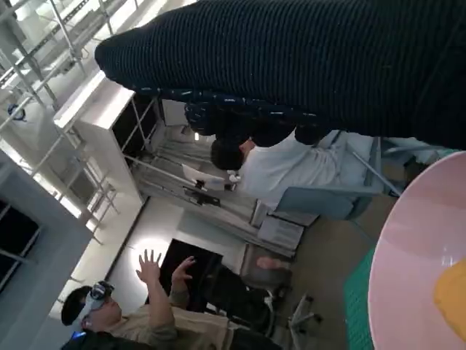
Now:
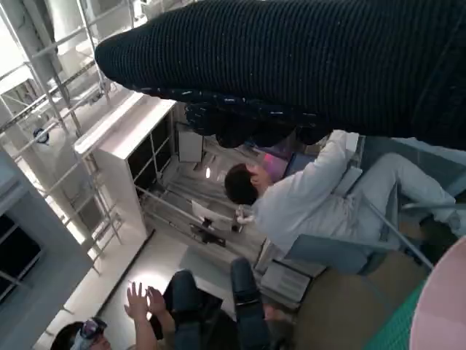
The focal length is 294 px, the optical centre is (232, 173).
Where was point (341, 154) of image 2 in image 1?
hidden
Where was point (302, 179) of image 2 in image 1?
hidden
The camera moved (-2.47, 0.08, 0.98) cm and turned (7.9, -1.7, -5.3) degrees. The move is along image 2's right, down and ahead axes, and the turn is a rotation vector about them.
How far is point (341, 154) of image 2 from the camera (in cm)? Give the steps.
In image 1: hidden, so can't triangulate
Depth by eye ≈ 124.9 cm
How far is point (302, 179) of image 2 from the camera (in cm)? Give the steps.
In image 1: hidden, so can't triangulate
Depth by eye ≈ 130.0 cm
